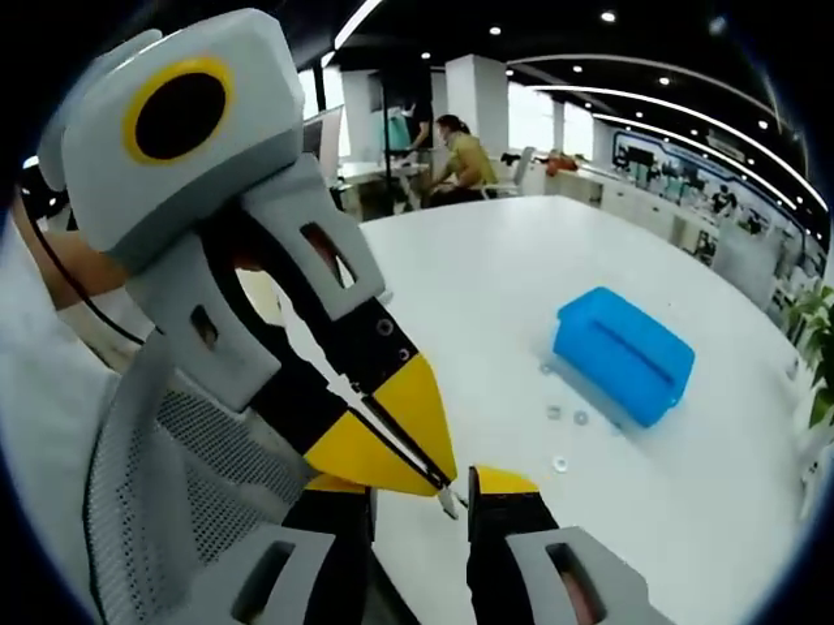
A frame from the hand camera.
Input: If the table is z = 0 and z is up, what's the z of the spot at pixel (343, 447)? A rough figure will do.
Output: Approx. 15 cm
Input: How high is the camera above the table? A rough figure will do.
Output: Approx. 22 cm
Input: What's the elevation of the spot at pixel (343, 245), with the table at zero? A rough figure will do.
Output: Approx. 19 cm
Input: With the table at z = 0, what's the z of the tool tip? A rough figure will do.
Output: Approx. 9 cm
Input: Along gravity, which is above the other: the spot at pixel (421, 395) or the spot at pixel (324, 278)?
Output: The spot at pixel (324, 278)
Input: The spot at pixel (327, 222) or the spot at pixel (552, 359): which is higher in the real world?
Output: The spot at pixel (327, 222)
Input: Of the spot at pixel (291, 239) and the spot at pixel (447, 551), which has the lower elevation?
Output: The spot at pixel (447, 551)
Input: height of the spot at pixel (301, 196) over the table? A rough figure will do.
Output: Approx. 21 cm
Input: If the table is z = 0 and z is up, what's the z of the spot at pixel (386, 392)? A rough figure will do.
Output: Approx. 16 cm
